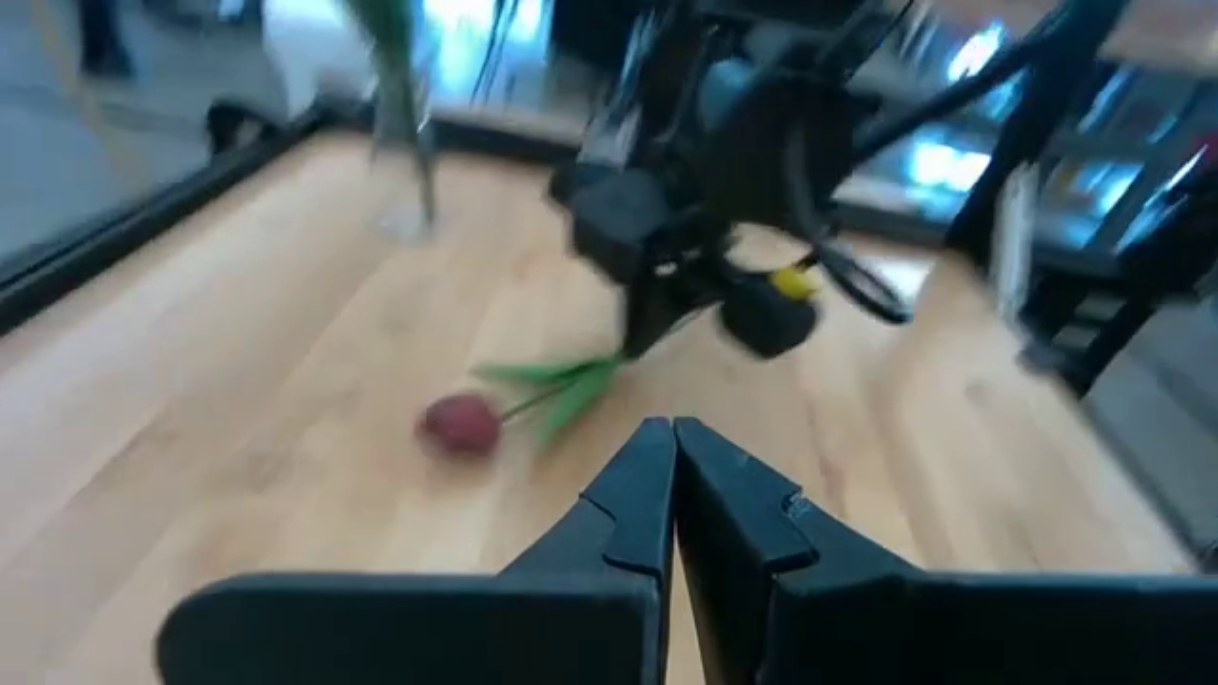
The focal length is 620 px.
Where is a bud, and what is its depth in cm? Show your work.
Pixel: (457, 423)
Edges: (428, 405), (498, 440)
Apparent span = √((498 - 428)² + (440 - 405)²) = 78 px
Real span ≈ 4.5 cm
Depth = focal length · real span / apparent span = 620 · 4.5 / 78 = 35.8 cm
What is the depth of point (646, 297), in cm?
36.2
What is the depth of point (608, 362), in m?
0.43
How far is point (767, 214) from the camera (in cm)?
27.3
